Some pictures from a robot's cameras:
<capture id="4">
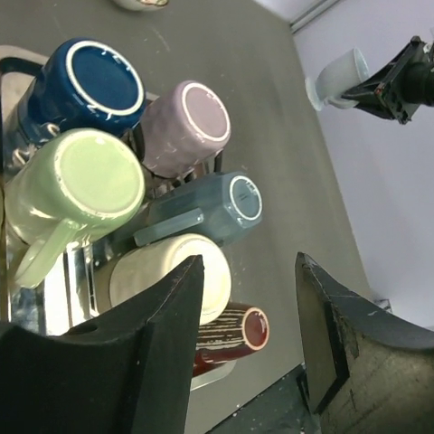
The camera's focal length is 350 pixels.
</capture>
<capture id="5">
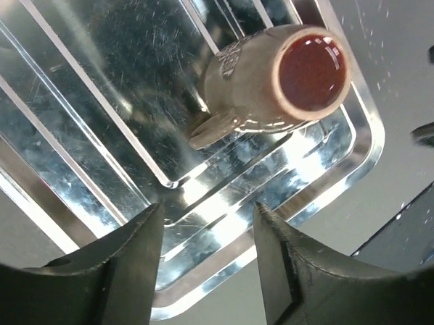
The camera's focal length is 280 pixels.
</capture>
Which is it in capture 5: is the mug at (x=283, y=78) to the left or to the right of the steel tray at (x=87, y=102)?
right
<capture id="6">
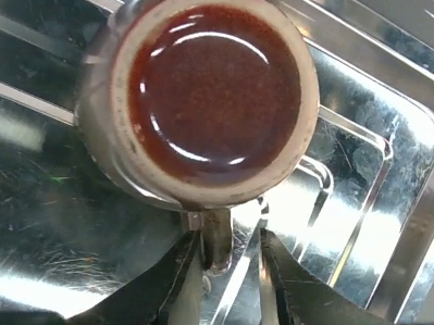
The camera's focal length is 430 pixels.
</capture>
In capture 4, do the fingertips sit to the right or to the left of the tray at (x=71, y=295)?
right
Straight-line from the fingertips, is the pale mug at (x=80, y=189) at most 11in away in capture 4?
yes
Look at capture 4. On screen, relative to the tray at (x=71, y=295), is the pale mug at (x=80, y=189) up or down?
up
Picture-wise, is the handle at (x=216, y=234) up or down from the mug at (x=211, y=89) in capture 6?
down
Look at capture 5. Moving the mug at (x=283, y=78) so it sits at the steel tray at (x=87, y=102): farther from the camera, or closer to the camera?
farther
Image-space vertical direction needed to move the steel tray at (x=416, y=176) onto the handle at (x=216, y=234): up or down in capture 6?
down
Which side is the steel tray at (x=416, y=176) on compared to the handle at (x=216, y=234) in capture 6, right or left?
right
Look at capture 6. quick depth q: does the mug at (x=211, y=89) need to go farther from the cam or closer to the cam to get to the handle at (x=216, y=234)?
farther
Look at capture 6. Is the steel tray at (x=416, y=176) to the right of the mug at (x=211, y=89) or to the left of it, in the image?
right
